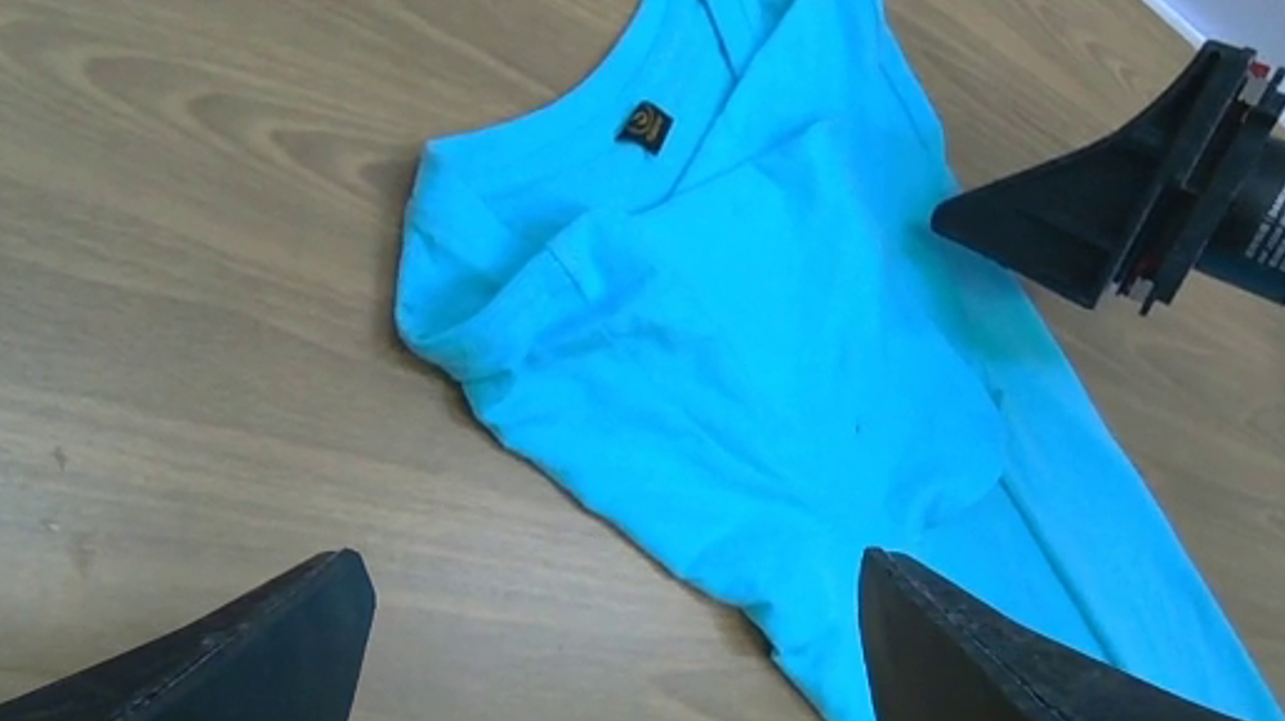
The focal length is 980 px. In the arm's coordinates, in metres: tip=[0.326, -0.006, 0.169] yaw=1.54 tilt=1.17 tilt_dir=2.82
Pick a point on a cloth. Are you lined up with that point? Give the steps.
Cloth: at (679, 275)
Where the gripper would land if it went straight down: (322, 611)
Error right in the picture ~ 0.116 m
Error up in the picture ~ 0.121 m
Picture right, in the arm's axes = (cos(yaw), sin(yaw)) = (cos(1.54), sin(1.54)) = (0.031, 1.000)
Picture up, in the arm's axes = (-sin(yaw), cos(yaw)) = (-1.000, 0.031)
Move = error right * picture right + error up * picture up = 0.116 * (0.031, 1.000) + 0.121 * (-1.000, 0.031) = (-0.117, 0.120) m
New position = tip + move = (0.326, -0.006) + (-0.117, 0.120) = (0.209, 0.114) m
Length of the move = sqrt((-0.117)**2 + 0.120**2) = 0.168 m
Lined up (within 0.02 m)? 0.168 >= 0.02, so no
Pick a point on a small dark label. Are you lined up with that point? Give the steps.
Small dark label: at (647, 125)
Where the gripper would land if it went straight down: (322, 611)
Error right in the picture ~ 0.101 m
Error up in the picture ~ 0.174 m
Picture right, in the arm's axes = (cos(yaw), sin(yaw)) = (cos(1.54), sin(1.54)) = (0.031, 1.000)
Picture up, in the arm's axes = (-sin(yaw), cos(yaw)) = (-1.000, 0.031)
Move = error right * picture right + error up * picture up = 0.101 * (0.031, 1.000) + 0.174 * (-1.000, 0.031) = (-0.171, 0.106) m
New position = tip + move = (0.326, -0.006) + (-0.171, 0.106) = (0.155, 0.100) m
Length of the move = sqrt((-0.171)**2 + 0.106**2) = 0.201 m
Lined up (within 0.02 m)? 0.201 >= 0.02, so no
